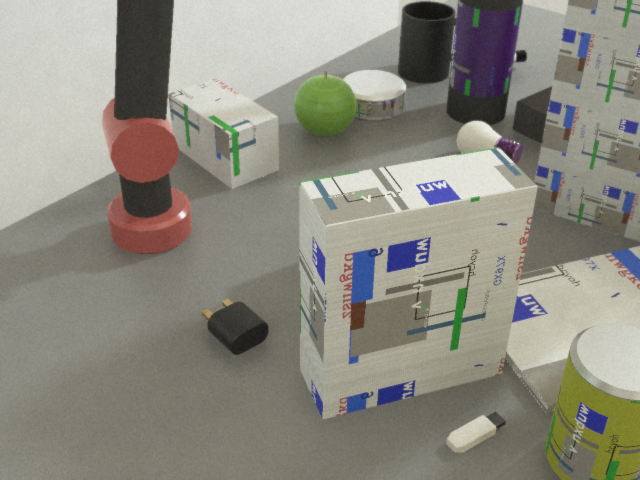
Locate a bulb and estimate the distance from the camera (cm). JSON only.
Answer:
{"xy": [486, 139], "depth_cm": 97.4}

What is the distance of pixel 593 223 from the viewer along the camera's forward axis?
891 millimetres

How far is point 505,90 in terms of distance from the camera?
3.462 ft

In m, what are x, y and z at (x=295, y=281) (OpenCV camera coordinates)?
(-0.024, 0.040, 0.817)

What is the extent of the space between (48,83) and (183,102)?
0.198 meters

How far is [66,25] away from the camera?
3.379ft

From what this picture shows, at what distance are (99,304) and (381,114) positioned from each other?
1.490 feet

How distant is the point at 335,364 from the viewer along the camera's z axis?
0.644 m

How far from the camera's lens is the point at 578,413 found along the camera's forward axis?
0.585 meters

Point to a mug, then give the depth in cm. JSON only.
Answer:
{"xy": [426, 41], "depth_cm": 113.1}

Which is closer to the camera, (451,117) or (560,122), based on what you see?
(560,122)

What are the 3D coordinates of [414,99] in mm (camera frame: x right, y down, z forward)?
(126, -187, 1128)

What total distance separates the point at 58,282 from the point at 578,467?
49.6cm

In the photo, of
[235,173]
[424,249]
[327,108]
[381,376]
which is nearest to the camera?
[424,249]

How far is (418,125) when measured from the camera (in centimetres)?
107.0

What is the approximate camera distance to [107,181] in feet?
3.141

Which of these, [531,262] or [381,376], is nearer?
[381,376]

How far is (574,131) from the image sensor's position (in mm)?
849

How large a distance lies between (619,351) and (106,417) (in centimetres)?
39.2
